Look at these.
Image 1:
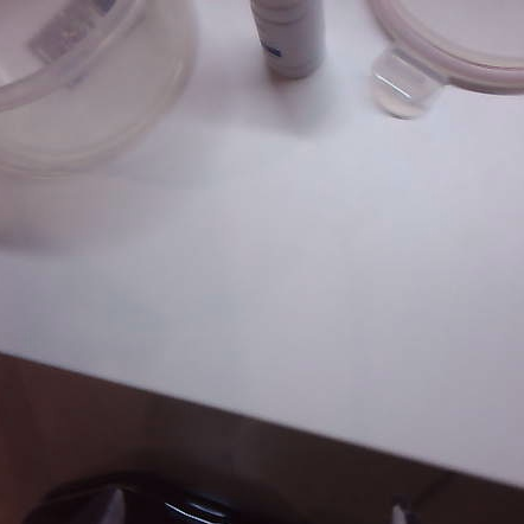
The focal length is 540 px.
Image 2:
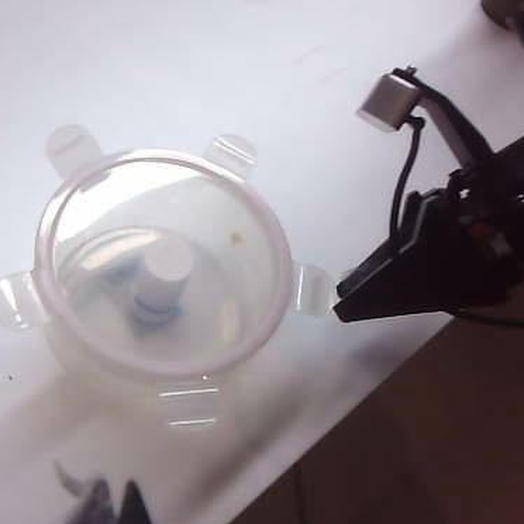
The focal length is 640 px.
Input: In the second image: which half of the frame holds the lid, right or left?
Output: left
